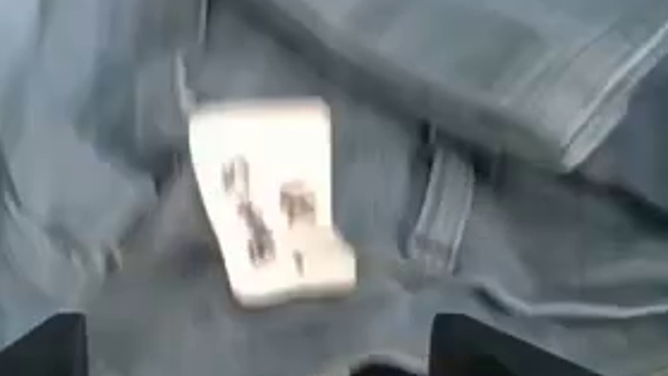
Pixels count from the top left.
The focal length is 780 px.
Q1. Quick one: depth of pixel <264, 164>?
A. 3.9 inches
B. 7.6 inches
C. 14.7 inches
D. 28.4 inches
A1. B

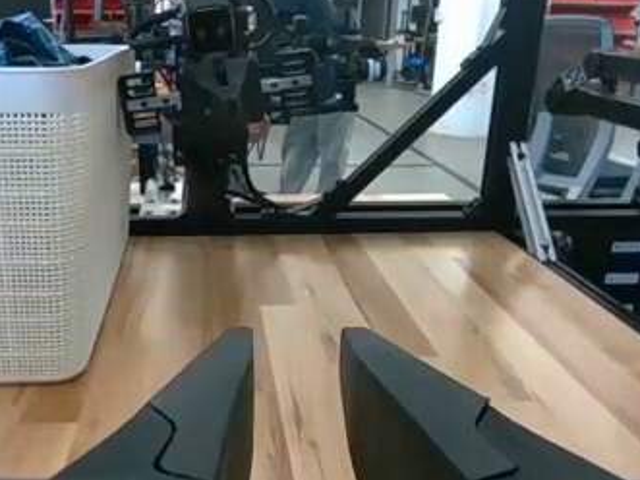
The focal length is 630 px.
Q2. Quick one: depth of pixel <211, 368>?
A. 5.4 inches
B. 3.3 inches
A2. B

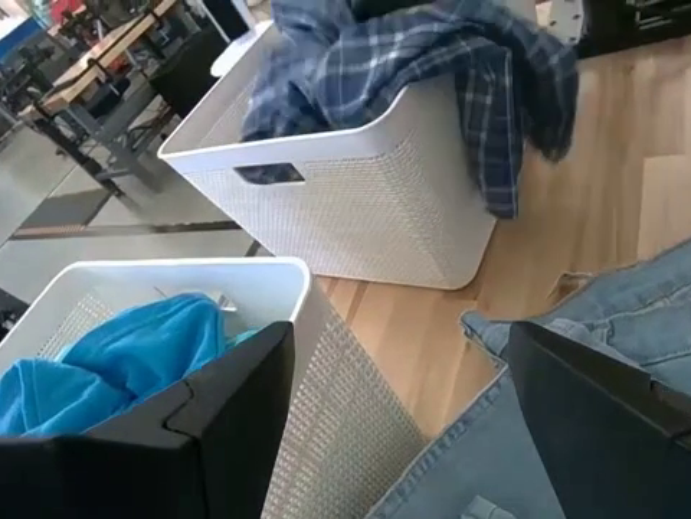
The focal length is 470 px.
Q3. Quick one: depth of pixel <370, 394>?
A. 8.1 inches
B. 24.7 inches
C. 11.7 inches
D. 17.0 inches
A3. C

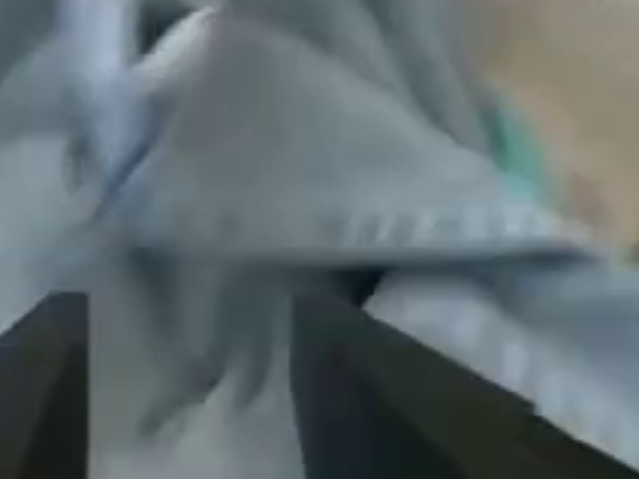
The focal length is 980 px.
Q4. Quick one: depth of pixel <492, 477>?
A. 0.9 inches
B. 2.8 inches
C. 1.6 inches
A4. B

